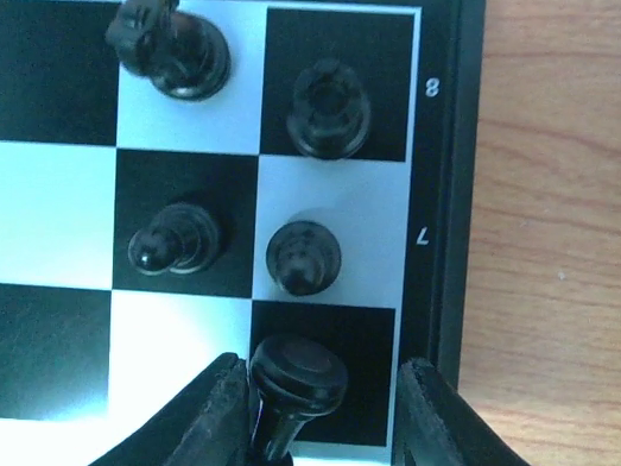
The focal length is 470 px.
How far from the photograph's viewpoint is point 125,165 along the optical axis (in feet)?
0.335

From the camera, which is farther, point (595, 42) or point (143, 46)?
point (595, 42)

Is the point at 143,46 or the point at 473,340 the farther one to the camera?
the point at 473,340

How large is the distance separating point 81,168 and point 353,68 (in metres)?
0.063

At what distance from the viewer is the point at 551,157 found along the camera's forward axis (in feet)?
0.370

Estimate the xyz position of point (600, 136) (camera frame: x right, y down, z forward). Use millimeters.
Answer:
(72, -24, 112)

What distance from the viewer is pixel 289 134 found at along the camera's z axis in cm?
10.0

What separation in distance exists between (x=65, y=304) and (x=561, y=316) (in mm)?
119

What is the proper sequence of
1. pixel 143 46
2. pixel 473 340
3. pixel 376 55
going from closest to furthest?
1. pixel 143 46
2. pixel 376 55
3. pixel 473 340

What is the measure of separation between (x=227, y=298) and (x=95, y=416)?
0.041 m

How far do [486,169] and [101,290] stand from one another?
0.095 metres

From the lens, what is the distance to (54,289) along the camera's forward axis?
0.105m

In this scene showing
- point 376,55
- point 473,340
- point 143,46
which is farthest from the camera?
point 473,340

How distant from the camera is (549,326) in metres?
0.116

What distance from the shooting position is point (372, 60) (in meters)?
0.097

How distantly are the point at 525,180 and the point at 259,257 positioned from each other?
68mm

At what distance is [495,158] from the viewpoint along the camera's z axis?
113 millimetres

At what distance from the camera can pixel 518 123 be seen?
0.112m

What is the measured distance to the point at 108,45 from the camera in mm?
100

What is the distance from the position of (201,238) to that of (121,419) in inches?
1.86

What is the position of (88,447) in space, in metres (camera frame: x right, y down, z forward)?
(-0.051, 0.049, 0.108)

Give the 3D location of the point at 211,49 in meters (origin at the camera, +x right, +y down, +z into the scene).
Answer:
(-0.019, -0.036, 0.091)
